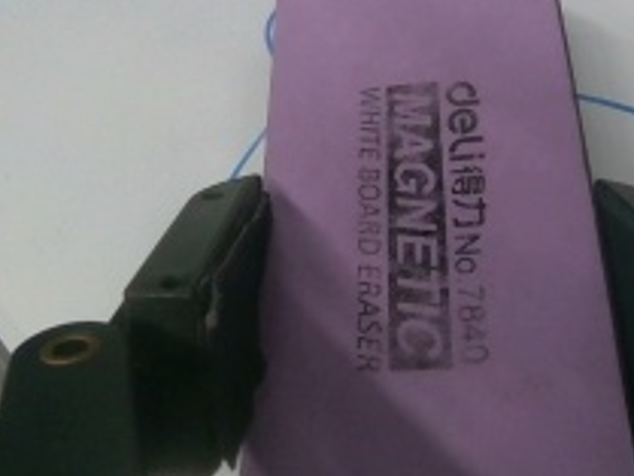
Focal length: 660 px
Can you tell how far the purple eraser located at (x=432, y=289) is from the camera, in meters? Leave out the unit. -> 0.082
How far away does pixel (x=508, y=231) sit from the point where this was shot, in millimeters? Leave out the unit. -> 82
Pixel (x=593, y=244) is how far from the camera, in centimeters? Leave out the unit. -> 7.9
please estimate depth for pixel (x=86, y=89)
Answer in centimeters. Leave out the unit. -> 16.9
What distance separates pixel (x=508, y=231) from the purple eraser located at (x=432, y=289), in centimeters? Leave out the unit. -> 1.2
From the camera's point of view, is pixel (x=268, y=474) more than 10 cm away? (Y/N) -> N
